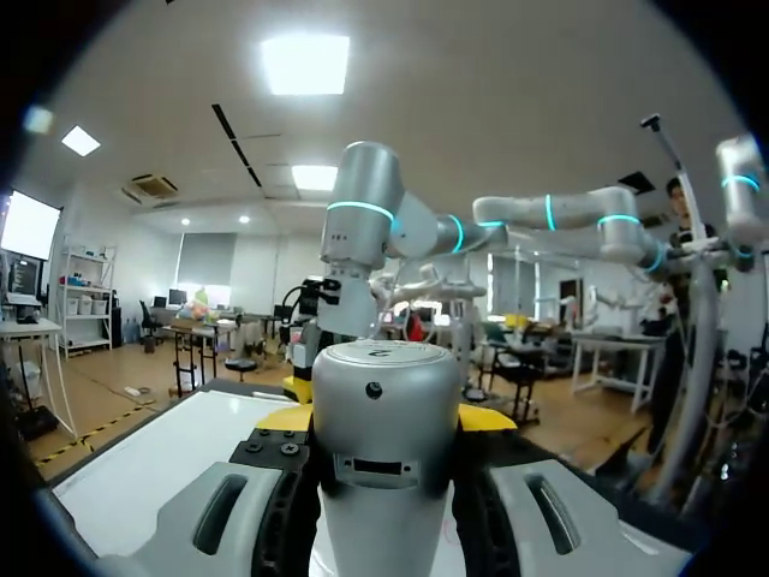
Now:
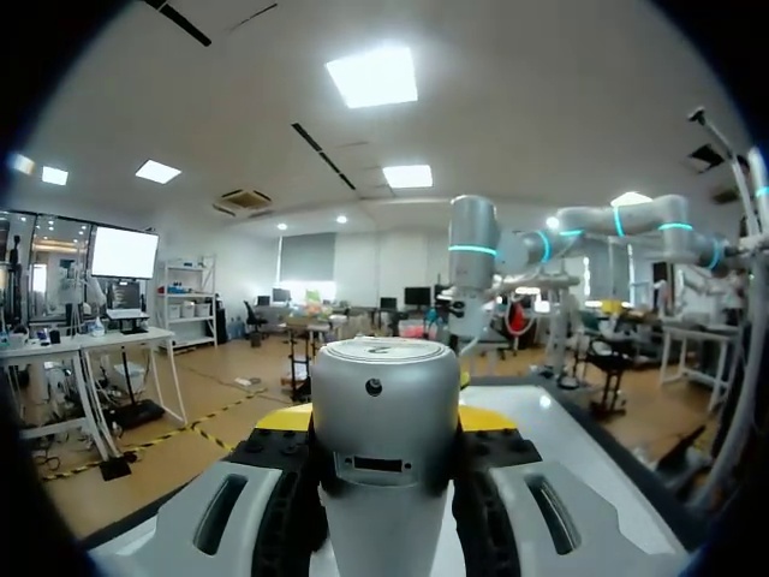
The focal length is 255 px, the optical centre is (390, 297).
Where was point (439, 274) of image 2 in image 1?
hidden
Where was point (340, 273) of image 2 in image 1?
[237, 277]
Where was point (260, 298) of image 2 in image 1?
[156, 299]
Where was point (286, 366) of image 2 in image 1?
[172, 374]
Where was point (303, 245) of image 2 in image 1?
[203, 245]
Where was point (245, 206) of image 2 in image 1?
[152, 194]
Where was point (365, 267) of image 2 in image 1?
[262, 272]
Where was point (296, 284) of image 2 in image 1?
[193, 286]
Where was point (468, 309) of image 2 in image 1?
[345, 293]
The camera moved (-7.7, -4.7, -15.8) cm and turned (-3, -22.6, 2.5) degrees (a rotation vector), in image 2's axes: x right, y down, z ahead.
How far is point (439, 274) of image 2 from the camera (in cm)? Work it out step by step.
In image 1: hidden, so can't triangulate
Depth by eye: about 487.0 cm
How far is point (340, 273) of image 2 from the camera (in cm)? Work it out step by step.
In image 1: (237, 277)
Lens distortion: too large to triangulate
Depth by eye: about 510.4 cm
